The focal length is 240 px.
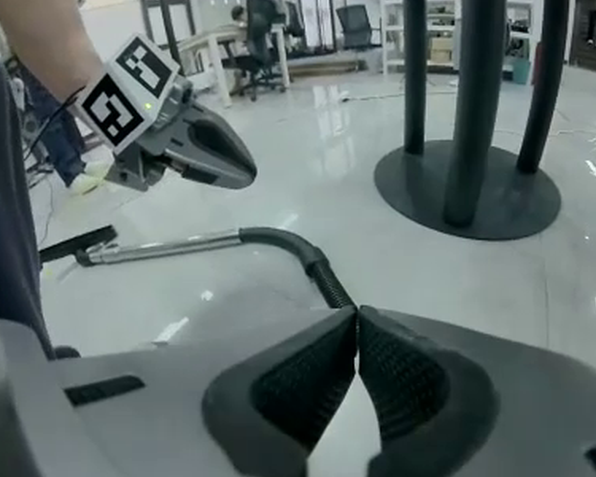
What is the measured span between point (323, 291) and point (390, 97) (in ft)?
5.436

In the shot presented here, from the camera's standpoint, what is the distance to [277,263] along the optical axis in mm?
513

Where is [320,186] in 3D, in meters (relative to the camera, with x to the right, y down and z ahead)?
(0.063, -0.152, 0.702)

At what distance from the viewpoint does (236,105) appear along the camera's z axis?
2126 millimetres

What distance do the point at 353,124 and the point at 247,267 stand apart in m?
0.932

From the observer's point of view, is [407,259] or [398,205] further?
[398,205]

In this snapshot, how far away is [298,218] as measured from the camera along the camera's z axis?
607mm

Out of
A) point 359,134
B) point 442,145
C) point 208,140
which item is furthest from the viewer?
point 359,134

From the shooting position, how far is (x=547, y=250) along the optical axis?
1.093 ft

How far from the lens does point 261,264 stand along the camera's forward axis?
20.41 inches

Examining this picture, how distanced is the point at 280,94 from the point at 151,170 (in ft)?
7.967

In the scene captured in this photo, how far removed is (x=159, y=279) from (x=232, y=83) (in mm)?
2882

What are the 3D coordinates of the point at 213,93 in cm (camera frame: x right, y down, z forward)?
(-149.7, -230.0, 354.6)

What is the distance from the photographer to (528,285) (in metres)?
0.308

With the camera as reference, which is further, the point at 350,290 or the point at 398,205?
the point at 398,205

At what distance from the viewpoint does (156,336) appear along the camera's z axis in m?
0.436

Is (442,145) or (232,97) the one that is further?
(232,97)

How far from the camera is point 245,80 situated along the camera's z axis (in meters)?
2.506

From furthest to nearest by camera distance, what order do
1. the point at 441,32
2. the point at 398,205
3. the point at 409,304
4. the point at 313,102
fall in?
the point at 441,32
the point at 313,102
the point at 398,205
the point at 409,304

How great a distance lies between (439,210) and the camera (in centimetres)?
50.3

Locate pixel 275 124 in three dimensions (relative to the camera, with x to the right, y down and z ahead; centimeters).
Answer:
(-15.2, -65.5, 132.8)

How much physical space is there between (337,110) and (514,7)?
292.2 cm

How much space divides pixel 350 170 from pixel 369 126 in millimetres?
473
